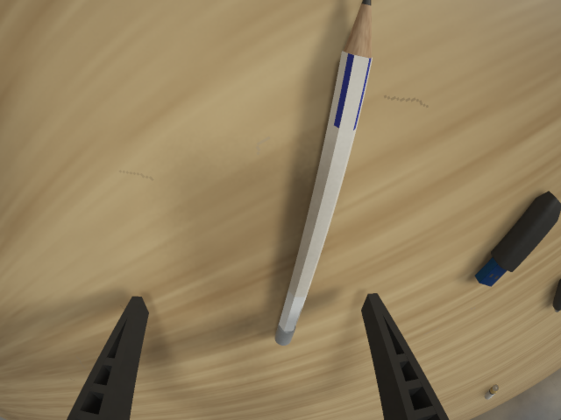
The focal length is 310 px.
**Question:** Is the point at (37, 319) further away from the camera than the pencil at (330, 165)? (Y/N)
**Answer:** Y.

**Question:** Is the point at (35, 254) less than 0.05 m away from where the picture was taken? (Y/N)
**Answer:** N.

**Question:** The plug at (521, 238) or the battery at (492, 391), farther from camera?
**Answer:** battery

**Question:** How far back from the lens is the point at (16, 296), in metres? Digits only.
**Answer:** 0.101

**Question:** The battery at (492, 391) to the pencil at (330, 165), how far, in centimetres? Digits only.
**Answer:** 42.1

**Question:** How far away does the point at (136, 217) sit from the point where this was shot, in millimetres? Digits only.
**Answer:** 82

